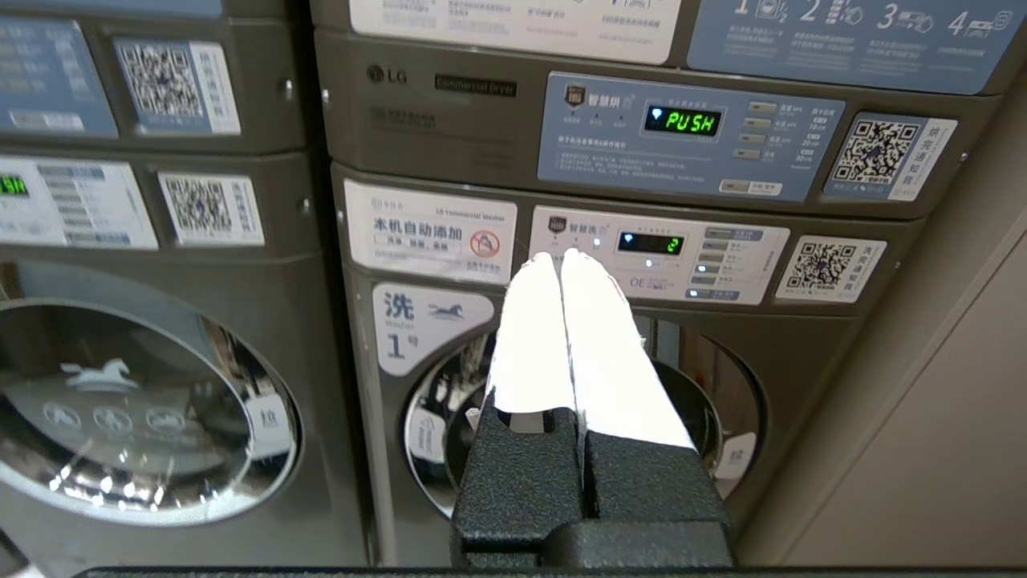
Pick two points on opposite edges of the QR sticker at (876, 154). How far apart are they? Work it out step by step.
Real span: about 6.4 cm
Endpoints: (874, 183), (880, 121)
Span in pixels = sqrt((880 - 874)^2 + (183 - 121)^2) = 62 px
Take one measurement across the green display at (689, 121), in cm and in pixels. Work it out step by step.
Real span: about 6.9 cm
Endpoints: (647, 117), (719, 124)
Span in pixels = sqrt((719 - 647)^2 + (124 - 117)^2) = 72 px
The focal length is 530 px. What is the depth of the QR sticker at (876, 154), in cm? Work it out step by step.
Depth = focal length * real span / span in pixels = 530 * 6.4 / 62 = 54.7 cm
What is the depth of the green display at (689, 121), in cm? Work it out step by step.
Depth = focal length * real span / span in pixels = 530 * 6.9 / 72 = 50.8 cm
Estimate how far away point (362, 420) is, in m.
0.809
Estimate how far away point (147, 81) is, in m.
0.506
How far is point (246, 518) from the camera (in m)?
0.910
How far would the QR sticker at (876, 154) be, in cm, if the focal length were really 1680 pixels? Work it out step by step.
Depth = focal length * real span / span in pixels = 1680 * 6.4 / 62 = 173.4 cm
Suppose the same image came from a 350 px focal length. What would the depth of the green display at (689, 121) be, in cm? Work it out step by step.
Depth = focal length * real span / span in pixels = 350 * 6.9 / 72 = 33.5 cm
